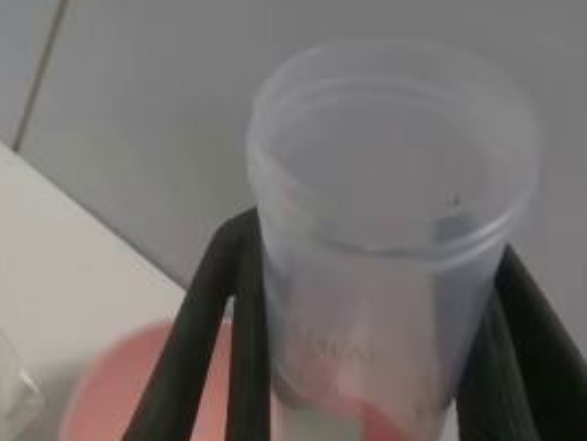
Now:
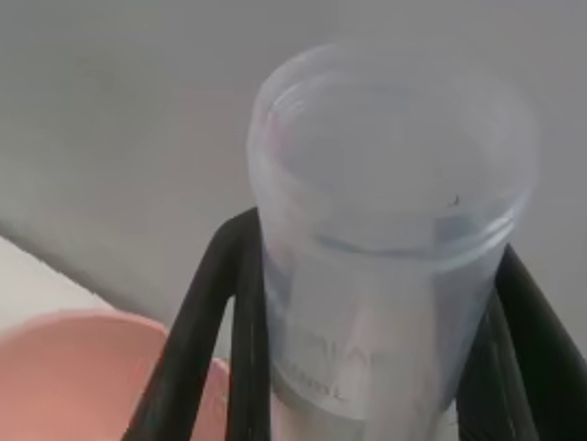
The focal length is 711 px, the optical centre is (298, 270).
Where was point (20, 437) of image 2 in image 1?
hidden
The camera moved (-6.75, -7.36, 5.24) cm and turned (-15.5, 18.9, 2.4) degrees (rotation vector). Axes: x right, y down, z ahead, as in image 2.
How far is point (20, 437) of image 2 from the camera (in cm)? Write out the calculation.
Same point in image 1: hidden, so can't triangulate
Depth ≈ 26.4 cm
